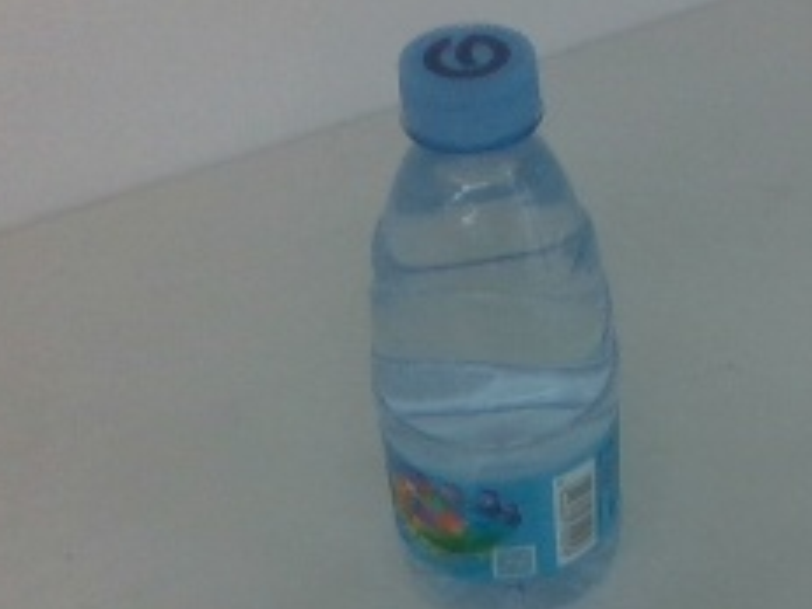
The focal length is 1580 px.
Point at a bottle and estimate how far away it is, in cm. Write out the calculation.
Pixel: (498, 330)
Endpoints: (372, 318), (614, 318)
Size in the image = 614 − 372 = 242 px
True size ≈ 6.1 cm
Depth = focal length × true size ÷ size in the image = 1580 × 6.1 ÷ 242 = 39.8 cm
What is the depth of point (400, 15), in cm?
64.1
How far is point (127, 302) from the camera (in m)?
0.595
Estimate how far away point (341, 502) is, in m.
0.506
